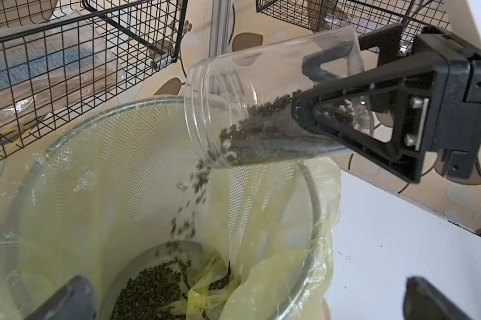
How much more must the gripper move forward for its fingers to be level with the jar? Round it. Tell me briefly. -> 14 cm along the approach axis.
